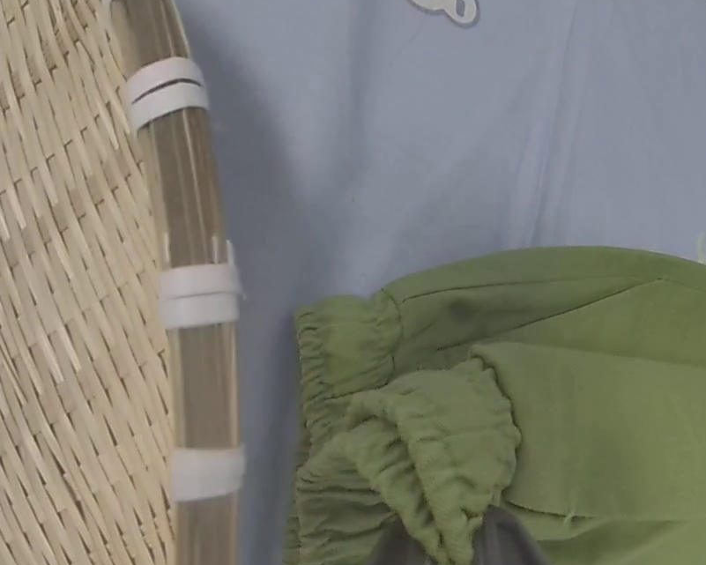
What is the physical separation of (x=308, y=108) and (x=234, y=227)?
0.052m

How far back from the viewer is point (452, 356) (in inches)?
5.84

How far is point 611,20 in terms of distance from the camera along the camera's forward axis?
242mm

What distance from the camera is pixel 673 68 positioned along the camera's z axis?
0.266m

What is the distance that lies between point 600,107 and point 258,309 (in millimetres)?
215

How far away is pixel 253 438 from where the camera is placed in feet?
0.472

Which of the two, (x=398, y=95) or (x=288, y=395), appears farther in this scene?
(x=398, y=95)

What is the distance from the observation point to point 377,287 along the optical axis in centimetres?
16.4

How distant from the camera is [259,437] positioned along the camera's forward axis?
0.144 meters

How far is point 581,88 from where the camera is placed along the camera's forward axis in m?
0.220

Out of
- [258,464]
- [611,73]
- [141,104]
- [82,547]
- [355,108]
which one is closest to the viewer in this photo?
[141,104]

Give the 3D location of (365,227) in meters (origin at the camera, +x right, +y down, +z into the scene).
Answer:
(0.004, -0.020, 0.166)

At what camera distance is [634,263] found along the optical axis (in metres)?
0.189

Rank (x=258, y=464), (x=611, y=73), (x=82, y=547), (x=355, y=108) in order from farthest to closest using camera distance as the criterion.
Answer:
(x=611, y=73)
(x=355, y=108)
(x=258, y=464)
(x=82, y=547)

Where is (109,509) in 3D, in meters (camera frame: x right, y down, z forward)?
(-0.068, 0.060, 0.111)

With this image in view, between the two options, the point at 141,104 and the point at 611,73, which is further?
the point at 611,73

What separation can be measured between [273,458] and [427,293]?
74 mm

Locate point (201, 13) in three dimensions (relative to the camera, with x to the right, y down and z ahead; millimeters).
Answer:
(-59, -98, 154)

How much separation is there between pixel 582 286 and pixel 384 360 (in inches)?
3.77

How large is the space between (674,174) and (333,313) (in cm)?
25.0

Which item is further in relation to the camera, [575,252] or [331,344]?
[575,252]

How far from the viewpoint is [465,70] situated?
19.2 cm

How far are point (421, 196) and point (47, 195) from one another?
12.8 cm
